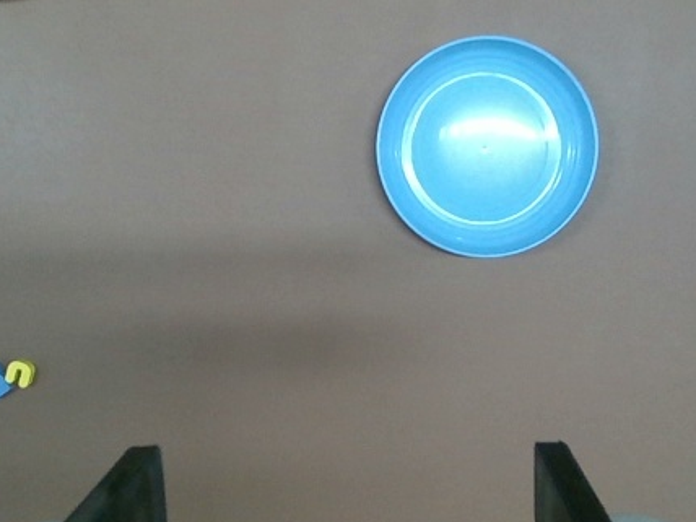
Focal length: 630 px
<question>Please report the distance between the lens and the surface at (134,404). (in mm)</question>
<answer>644</answer>
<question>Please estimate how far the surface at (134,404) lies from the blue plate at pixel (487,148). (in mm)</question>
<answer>423</answer>
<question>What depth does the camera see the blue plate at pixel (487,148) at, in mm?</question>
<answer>566</answer>
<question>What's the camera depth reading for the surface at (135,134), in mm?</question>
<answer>605</answer>
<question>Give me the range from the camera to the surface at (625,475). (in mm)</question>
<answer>602</answer>
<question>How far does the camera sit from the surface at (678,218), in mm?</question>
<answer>563</answer>
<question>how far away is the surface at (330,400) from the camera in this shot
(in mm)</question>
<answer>622</answer>
